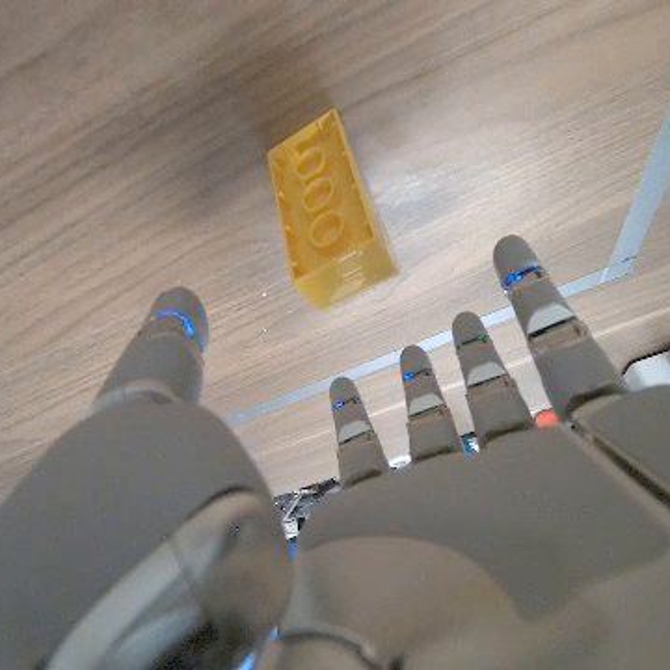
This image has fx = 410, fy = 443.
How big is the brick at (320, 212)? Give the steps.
True span ≈ 6.6 cm
Edges: (291, 137), (353, 294)
Span in the image = sqrt((353 - 291)^2 + (294 - 137)^2) = 169 px
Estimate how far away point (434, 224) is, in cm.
22.1
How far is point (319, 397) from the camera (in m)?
0.365
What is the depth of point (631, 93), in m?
0.181
